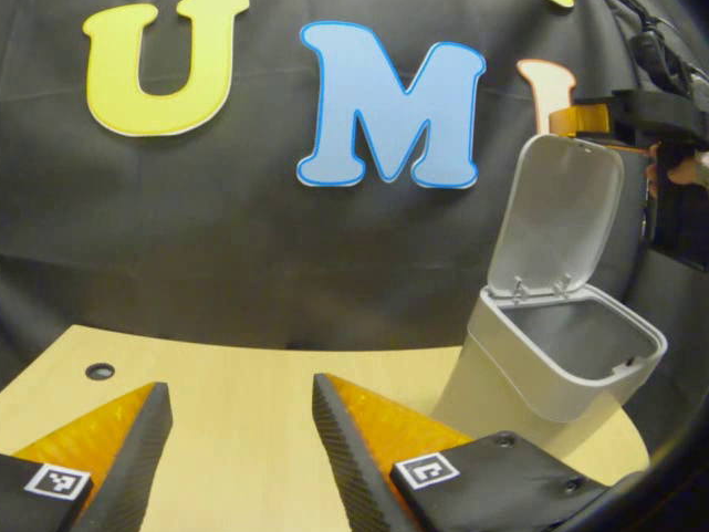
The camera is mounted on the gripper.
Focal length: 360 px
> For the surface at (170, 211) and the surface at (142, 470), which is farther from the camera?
The surface at (170, 211).
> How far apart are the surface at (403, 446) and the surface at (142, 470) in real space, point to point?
About 8.3 centimeters.
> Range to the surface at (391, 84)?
About 56.4 centimeters.
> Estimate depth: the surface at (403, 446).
About 9.7 centimeters.
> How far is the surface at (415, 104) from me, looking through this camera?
About 58.9 centimeters.
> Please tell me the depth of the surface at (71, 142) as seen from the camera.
About 44.1 centimeters.
